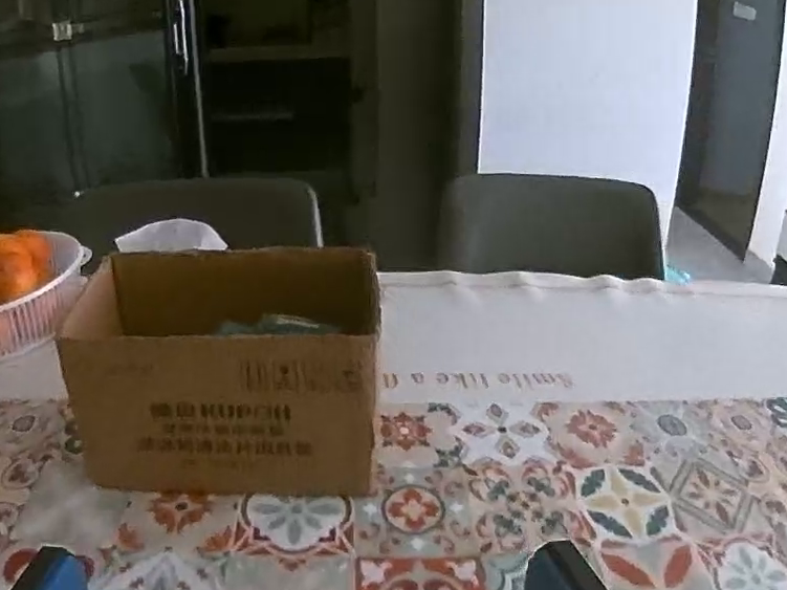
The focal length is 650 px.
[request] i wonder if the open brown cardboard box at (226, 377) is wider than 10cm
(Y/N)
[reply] Y
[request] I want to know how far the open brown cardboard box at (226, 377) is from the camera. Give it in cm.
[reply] approximately 44.6cm
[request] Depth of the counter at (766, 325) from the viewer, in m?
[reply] approximately 0.718m
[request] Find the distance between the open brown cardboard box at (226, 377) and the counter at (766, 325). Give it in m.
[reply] approximately 0.742m
